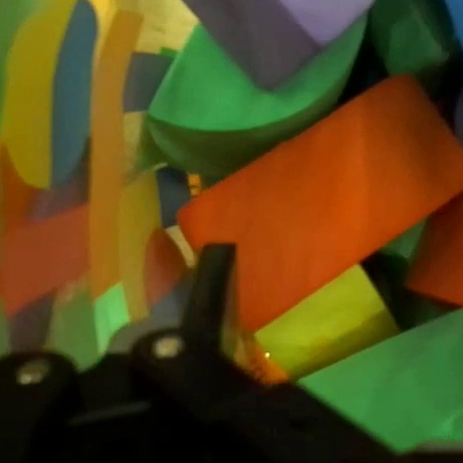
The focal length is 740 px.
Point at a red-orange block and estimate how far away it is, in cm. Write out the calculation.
Pixel: (325, 199)
Edge pixels: (290, 140), (365, 256)
Apparent size = sqrt((365 - 290)^2 + (256 - 140)^2) = 138 px
Real size ≈ 3.6 cm
Depth = focal length * real size / apparent size = 740 * 3.6 / 138 = 19.3 cm
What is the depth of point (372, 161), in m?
0.20
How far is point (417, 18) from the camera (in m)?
0.19
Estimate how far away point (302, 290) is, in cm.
19.2
